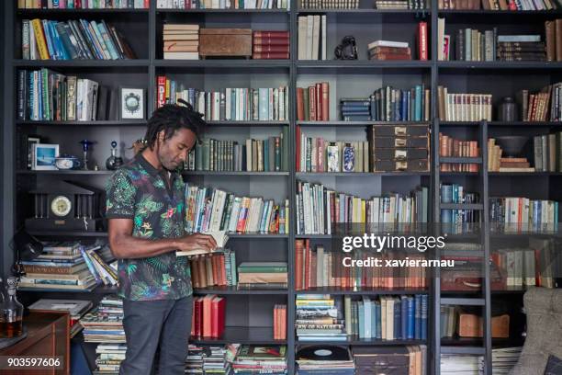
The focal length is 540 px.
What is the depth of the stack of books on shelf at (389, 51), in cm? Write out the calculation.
Endpoints: (367, 50), (411, 50)
True span ≈ 26.6 cm
Apparent span = 411 − 367 = 44 px
Depth = focal length × true span / apparent span = 540 × 26.6 / 44 = 326.5 cm
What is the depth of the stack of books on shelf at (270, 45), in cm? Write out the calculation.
Endpoints: (252, 45), (289, 45)
True span ≈ 22.6 cm
Apparent span = 289 − 252 = 37 px
Depth = focal length × true span / apparent span = 540 × 22.6 / 37 = 329.8 cm
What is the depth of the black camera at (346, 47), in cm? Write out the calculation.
Endpoints: (346, 35), (345, 60)
True span ≈ 15.0 cm
Apparent span = √((346 − 345)² + (60 − 35)²) = 25 px
Depth = focal length × true span / apparent span = 540 × 15.0 / 25 = 324.0 cm
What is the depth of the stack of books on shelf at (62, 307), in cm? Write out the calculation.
Endpoints: (28, 307), (92, 307)
True span ≈ 39.5 cm
Apparent span = 92 − 28 = 64 px
Depth = focal length × true span / apparent span = 540 × 39.5 / 64 = 333.3 cm
